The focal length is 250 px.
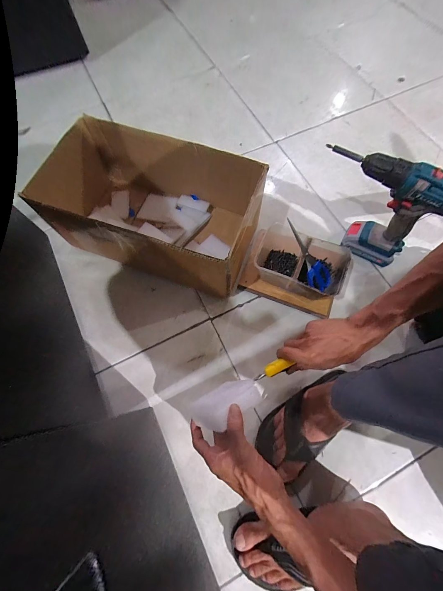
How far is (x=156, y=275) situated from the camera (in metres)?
0.58

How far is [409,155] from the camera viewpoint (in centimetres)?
73.5

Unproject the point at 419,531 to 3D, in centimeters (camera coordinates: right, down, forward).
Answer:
(31.0, 37.0, 39.5)

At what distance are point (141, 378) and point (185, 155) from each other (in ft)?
1.54

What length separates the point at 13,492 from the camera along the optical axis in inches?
12.84

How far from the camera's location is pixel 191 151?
516 mm

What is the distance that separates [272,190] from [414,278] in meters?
0.43

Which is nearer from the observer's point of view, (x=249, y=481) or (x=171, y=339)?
(x=249, y=481)

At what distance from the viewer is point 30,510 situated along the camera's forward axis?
323 millimetres

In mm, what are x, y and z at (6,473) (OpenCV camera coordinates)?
(-285, 237, 334)

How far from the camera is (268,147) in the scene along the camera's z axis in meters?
0.72

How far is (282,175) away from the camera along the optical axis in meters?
0.69

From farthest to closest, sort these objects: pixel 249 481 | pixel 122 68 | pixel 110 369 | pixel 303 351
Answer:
1. pixel 122 68
2. pixel 110 369
3. pixel 303 351
4. pixel 249 481

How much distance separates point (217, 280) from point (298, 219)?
0.31 metres

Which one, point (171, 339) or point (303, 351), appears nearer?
point (303, 351)

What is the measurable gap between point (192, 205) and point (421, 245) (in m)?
0.56

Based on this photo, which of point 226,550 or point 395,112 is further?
point 395,112

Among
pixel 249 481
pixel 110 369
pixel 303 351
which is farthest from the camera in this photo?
pixel 110 369

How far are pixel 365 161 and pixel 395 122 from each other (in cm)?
48.8

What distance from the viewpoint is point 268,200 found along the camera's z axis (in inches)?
25.75

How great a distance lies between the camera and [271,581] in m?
0.38

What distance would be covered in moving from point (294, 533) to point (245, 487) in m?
0.07

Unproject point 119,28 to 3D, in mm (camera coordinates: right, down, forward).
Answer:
(-387, -1008, 950)
